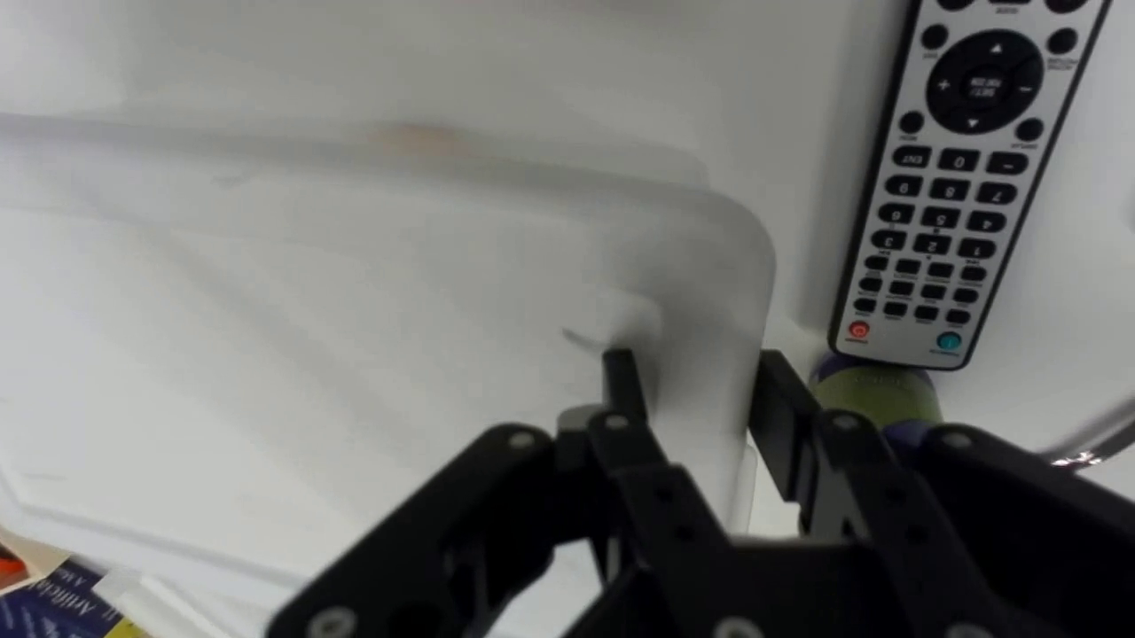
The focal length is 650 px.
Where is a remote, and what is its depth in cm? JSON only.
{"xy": [966, 178], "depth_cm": 21.4}
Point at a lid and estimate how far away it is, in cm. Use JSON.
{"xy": [356, 310], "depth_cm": 17.9}
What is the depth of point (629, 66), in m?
0.239
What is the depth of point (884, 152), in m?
0.216
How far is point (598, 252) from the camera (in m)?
0.147
